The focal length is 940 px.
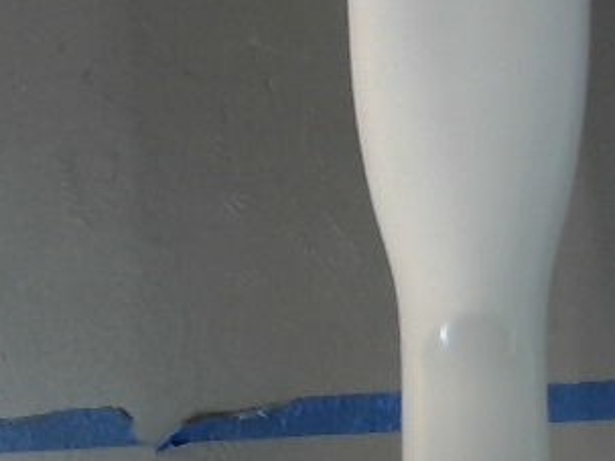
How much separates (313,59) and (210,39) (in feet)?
0.078

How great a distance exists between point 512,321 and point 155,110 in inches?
4.14

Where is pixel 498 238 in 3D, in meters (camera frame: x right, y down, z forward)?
(0.032, 0.001, 0.155)

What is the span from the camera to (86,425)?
0.756ft

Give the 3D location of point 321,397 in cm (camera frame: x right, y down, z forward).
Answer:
(0.3, 4.0, 22.5)

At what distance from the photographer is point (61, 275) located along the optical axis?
228mm

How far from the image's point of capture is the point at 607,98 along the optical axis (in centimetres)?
21.3

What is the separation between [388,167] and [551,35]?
0.035m

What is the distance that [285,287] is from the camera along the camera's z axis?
0.223 meters

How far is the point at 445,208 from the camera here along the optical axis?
0.157 meters

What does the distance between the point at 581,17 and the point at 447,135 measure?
0.034 m

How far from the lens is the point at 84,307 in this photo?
0.228 metres

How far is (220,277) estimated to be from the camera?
225mm

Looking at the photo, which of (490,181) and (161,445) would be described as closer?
(490,181)

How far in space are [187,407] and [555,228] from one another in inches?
4.21

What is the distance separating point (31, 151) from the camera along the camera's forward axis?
0.225m

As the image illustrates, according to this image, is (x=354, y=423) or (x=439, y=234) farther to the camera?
(x=354, y=423)

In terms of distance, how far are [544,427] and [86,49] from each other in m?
0.134

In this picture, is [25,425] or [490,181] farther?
[25,425]

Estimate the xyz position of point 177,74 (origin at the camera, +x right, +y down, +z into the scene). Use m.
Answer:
(-0.029, -0.035, 0.221)

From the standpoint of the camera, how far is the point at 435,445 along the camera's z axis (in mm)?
152
